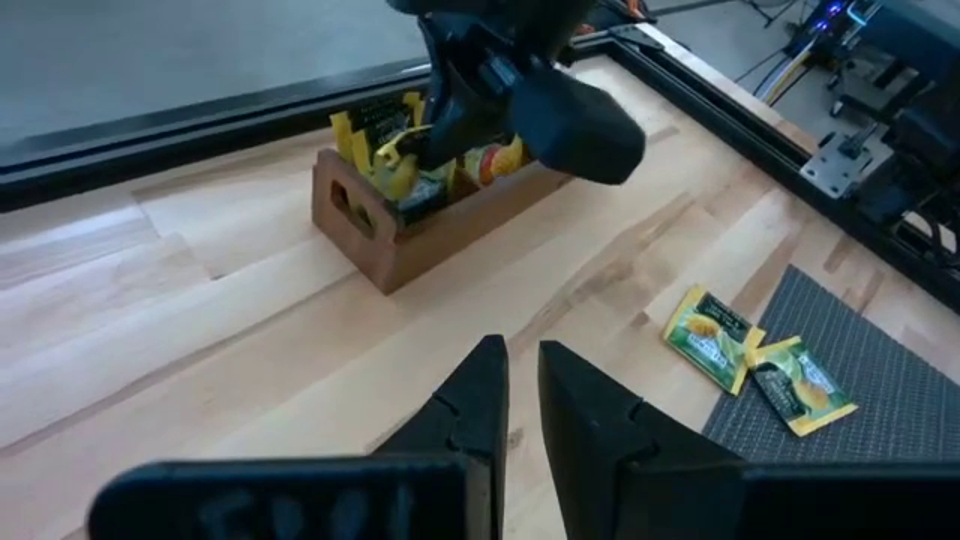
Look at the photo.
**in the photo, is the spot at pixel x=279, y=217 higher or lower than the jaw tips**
In the photo, the spot at pixel x=279, y=217 appears higher than the jaw tips.

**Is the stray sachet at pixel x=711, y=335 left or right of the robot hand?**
Pretty sure it's right.

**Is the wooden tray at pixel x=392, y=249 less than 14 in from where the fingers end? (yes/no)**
yes

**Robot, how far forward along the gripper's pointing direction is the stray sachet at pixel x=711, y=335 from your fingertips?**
Close to 23.1 cm.

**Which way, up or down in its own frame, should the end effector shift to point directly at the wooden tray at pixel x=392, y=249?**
Go down.

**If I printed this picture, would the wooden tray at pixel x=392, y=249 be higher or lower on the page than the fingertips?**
In the picture, the wooden tray at pixel x=392, y=249 appears higher than the fingertips.

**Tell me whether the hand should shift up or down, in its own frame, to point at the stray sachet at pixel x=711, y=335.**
Shift down.

